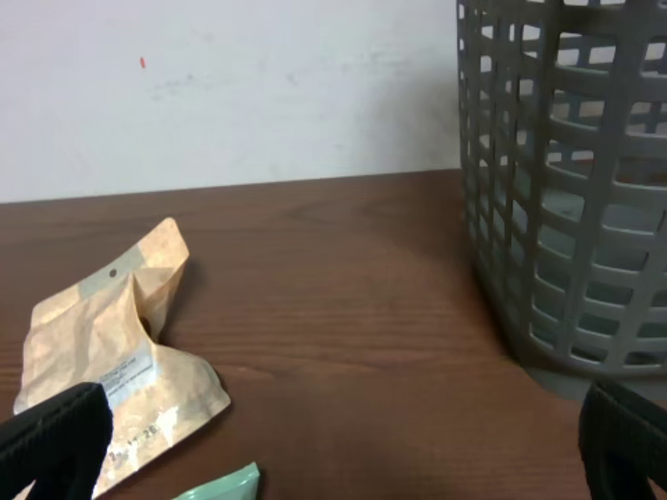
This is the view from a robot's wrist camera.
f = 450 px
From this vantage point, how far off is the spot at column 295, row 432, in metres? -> The spot at column 295, row 432 sits about 0.282 metres away.
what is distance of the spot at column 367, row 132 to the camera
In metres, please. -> I'd estimate 0.585 metres.
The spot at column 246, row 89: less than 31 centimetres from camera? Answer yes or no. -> no
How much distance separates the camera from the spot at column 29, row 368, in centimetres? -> I'd say 33.2 centimetres.
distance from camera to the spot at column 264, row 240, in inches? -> It's about 19.2 inches away.
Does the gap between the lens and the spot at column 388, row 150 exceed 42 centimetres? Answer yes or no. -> yes
